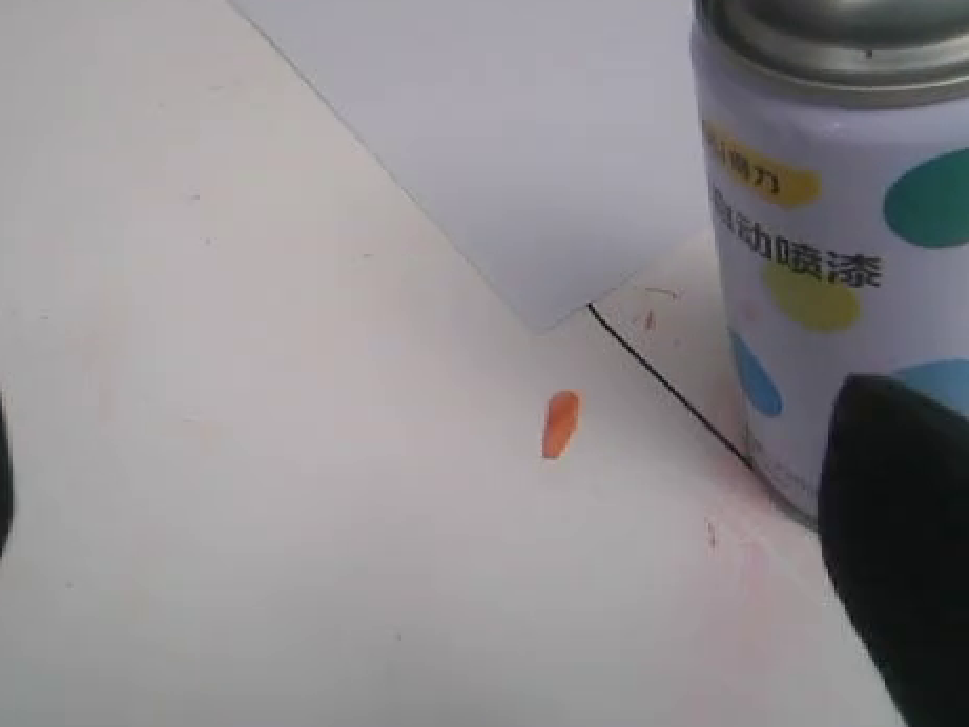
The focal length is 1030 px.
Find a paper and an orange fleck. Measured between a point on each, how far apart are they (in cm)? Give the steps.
Paper: at (539, 45), depth ≈ 40.1 cm
Orange fleck: at (564, 423), depth ≈ 28.1 cm
Difference in the image plane ≈ 12.2 cm
Depth difference = 40.1 - 28.1 = 12.0 cm
Straight-line distance = √(difference in the image plane² + depth difference²) = √(12.2² + 12.0²) = 17.1 cm
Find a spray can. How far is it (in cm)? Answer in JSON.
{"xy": [890, 215], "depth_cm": 15.8}
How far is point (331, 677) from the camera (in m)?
0.250
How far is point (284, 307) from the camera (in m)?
0.340
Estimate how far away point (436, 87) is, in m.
0.401
